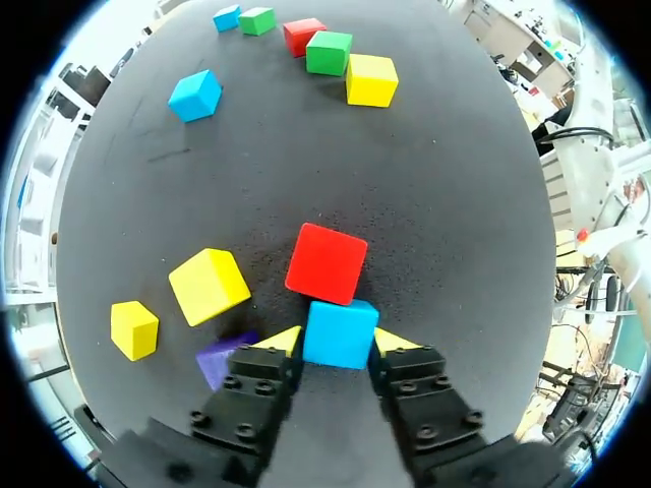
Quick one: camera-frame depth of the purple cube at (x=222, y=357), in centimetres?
~8.5 centimetres.

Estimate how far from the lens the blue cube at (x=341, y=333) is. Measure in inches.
~3.5 inches.

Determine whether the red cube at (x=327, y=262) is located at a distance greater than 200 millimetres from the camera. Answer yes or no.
No.

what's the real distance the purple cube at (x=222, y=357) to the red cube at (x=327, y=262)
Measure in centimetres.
~7.1 centimetres.

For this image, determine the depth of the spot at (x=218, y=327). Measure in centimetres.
~11.5 centimetres.

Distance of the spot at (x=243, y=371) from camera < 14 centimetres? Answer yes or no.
Yes.

